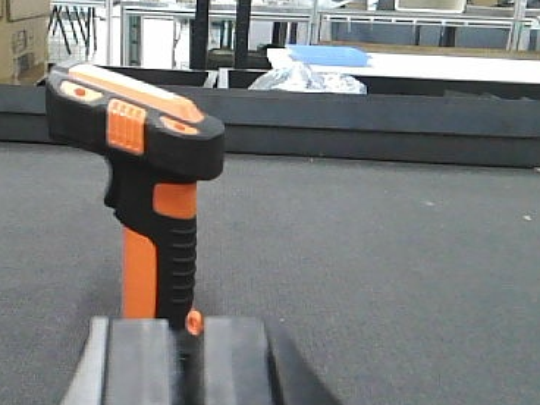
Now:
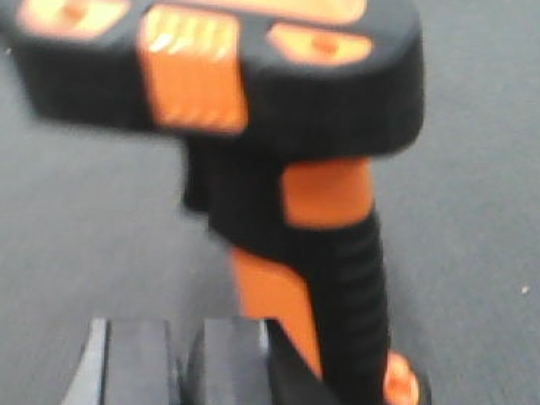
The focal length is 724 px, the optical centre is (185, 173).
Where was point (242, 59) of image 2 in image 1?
[145, 123]
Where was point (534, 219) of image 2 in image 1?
[302, 293]
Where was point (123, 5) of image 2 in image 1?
[100, 94]
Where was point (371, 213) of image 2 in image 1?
[194, 219]
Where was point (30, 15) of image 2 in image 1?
[62, 88]
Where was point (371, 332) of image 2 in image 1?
[185, 282]
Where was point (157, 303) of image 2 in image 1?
[65, 299]
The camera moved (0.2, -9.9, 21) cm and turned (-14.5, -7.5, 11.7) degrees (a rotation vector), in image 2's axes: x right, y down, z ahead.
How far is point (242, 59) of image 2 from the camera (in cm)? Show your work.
Same point in image 1: (145, 123)
Lens distortion: small
With the camera's turn undone = (145, 123) rotated by (14.5, 7.5, -11.7) degrees = (211, -68)
Disparity in y = -68 − 59 = -127 px
Pixels from centre = -68 − 173 = -241 px
Depth = (focal length × move down − pixels from centre × move ahead) / disparity = (724 × (-9.9) − (-241) × 21) / (-127) = (-7167.6 − (-5061)) / (-127) = -2106.6 / (-127) = 16.6 cm
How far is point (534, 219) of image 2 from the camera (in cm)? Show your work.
Same point in image 1: (302, 293)
Lens distortion: small
With the camera's turn undone = (302, 293) rotated by (14.5, 7.5, -11.7) degrees = (405, 74)
Disparity in y = 74 − 219 = -145 px
Pixels from centre = 74 − 173 = -99 px
Depth = (focal length × move down − pixels from centre × move ahead) / disparity = (724 × (-9.9) − (-99) × 21) / (-145) = (-7167.6 − (-2079)) / (-145) = -5088.6 / (-145) = 35.1 cm
